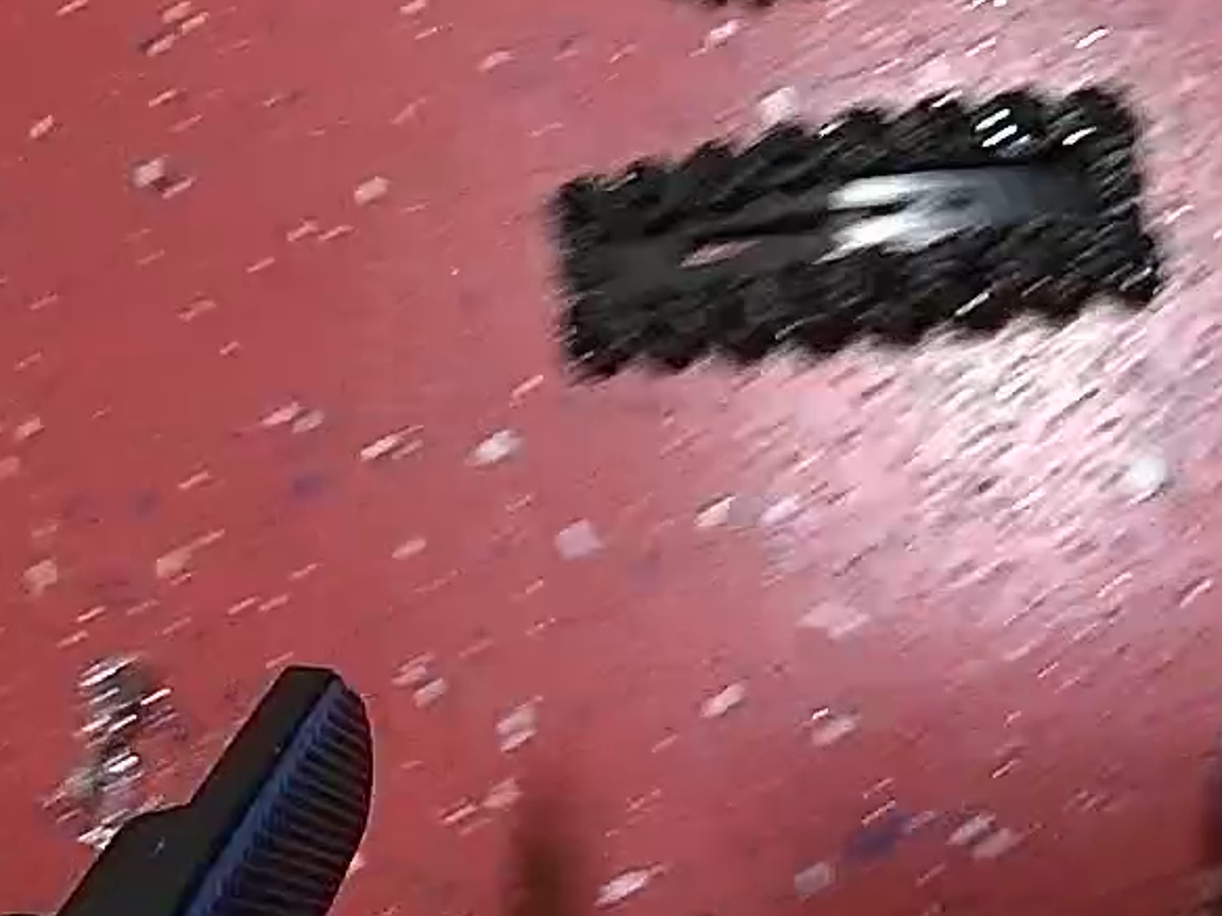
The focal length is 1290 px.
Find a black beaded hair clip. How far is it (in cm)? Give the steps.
Location: (891, 227)
Edges: (563, 275), (1140, 187)
Apparent size = sqrt((1140 - 563)**2 + (275 - 187)**2) = 584 px
Physical size ~ 7.7 cm
Depth = focal length * physical size / apparent size = 1290 * 7.7 / 584 = 17.0 cm
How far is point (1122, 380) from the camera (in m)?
0.158
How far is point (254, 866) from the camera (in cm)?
8.7
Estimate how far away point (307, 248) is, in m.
0.188
